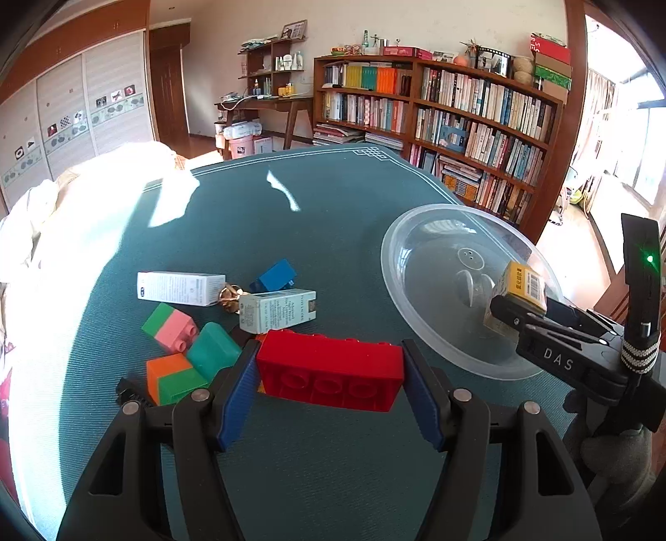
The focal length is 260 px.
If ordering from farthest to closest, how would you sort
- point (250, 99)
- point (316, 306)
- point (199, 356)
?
point (250, 99) > point (316, 306) > point (199, 356)

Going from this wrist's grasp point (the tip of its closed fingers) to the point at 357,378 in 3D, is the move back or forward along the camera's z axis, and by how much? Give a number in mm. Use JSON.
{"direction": "back", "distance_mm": 34}

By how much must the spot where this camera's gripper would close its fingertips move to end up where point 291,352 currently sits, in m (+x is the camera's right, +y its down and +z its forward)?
(-0.015, -0.004, -0.027)

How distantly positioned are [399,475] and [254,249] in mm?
256

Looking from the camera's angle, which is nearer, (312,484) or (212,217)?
(312,484)

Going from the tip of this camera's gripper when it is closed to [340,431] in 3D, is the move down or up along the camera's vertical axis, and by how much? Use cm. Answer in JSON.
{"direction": "down", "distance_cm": 7.1}

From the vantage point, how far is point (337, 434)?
15.2 centimetres

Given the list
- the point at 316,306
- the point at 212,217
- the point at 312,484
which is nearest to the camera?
the point at 312,484

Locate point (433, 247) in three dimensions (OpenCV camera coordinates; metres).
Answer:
(0.120, -0.035, 0.273)

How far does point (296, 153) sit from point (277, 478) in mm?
551

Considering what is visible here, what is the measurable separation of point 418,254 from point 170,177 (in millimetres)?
497

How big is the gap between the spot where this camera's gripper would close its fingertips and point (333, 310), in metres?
0.094

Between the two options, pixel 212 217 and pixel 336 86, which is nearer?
pixel 212 217

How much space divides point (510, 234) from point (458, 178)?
1.226 metres

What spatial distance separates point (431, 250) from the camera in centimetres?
27.1

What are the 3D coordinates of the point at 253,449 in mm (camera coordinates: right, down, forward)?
(-51, 116, 141)

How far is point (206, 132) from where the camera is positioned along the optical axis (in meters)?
3.371

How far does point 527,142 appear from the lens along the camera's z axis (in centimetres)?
84.9

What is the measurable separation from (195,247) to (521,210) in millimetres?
1476

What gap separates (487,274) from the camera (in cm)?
25.8

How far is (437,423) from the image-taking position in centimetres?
6.4

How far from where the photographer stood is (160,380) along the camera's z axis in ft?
0.420

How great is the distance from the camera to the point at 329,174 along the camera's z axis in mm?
428

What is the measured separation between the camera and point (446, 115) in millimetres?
1097

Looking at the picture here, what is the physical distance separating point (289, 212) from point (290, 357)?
26.3 cm

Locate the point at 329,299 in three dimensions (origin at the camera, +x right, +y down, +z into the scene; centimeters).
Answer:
(0.1, 1.9, 23.3)

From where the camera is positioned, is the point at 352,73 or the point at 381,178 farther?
the point at 352,73
